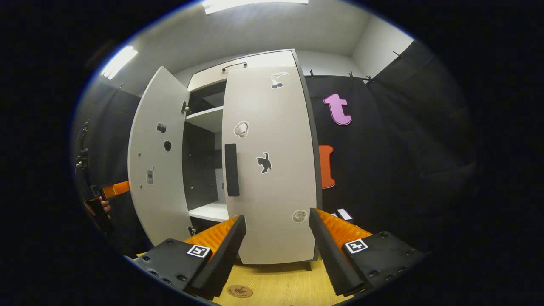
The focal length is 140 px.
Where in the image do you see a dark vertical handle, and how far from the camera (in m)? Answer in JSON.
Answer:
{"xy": [230, 170], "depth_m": 0.367}

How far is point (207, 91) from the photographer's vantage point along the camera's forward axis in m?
0.518

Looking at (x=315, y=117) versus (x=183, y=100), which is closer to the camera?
(x=183, y=100)

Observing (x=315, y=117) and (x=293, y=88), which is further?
(x=315, y=117)

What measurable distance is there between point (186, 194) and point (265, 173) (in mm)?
386

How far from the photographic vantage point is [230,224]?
0.394 ft

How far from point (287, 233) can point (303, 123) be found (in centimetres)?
38.8

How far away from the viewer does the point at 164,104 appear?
34.8 centimetres

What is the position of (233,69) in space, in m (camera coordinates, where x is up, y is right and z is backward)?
(0.429, -0.170, -0.455)

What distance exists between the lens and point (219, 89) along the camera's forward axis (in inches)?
20.66

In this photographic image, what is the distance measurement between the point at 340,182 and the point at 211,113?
0.823 meters

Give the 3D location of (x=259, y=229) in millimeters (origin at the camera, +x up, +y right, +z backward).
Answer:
(-265, -41, -371)

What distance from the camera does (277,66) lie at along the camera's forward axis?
424 mm

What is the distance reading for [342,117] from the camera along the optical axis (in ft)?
2.563

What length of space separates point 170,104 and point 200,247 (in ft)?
1.828

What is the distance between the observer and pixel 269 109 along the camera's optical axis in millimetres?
400

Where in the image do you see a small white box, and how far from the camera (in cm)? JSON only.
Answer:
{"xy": [344, 213], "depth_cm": 51.4}

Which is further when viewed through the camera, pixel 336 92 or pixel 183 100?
pixel 336 92

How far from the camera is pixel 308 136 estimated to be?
1.222 ft
